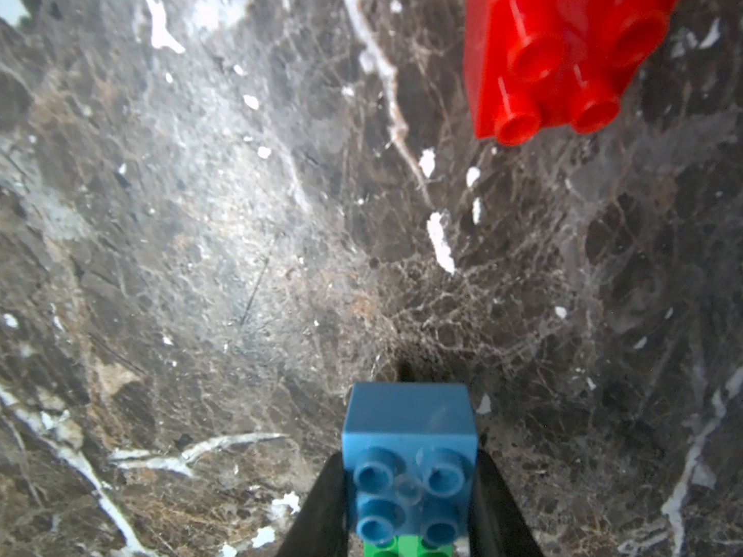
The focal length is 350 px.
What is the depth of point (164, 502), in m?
0.145
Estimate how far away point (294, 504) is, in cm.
14.3
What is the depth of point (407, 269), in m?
0.107
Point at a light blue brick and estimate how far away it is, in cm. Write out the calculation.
Pixel: (409, 429)
Opposite edges: (344, 463), (474, 465)
Size in pixels = √((474 - 344)² + (465 - 463)²) = 130 px
Physical size ≈ 3.1 cm
Depth = focal length · physical size / size in pixels = 350 · 3.1 / 130 = 8.3 cm
